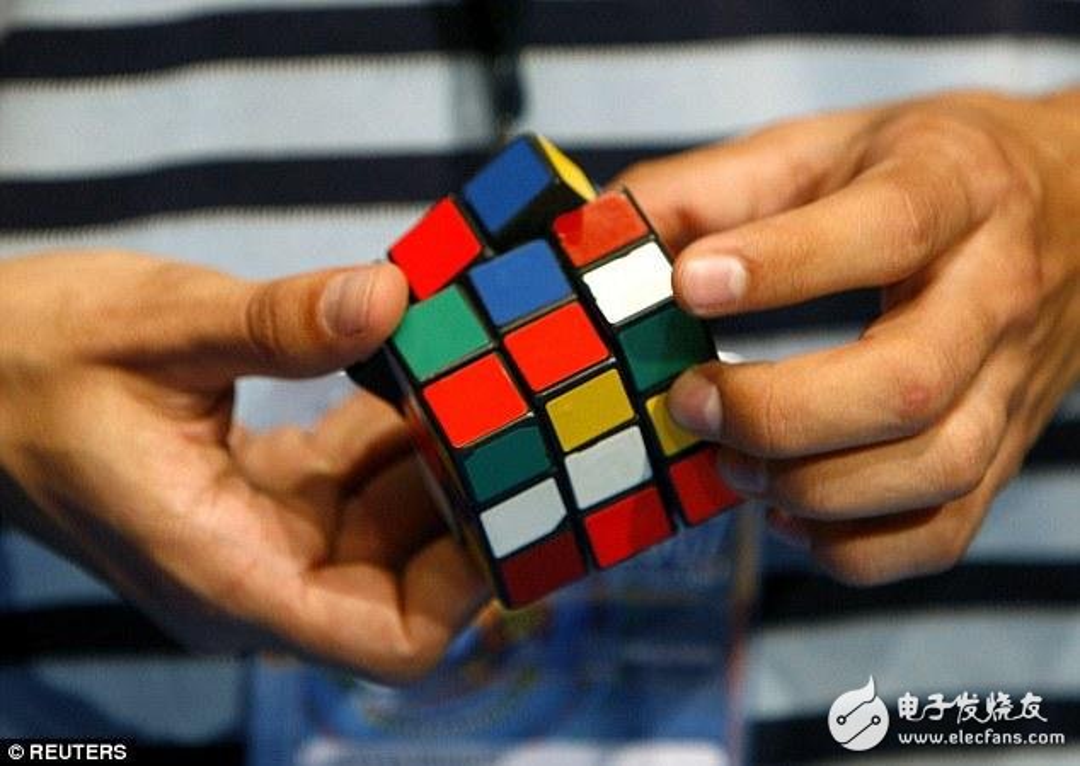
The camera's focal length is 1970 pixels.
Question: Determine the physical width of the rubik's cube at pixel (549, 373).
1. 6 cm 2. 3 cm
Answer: 1

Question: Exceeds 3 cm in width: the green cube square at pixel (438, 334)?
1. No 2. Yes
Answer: 1

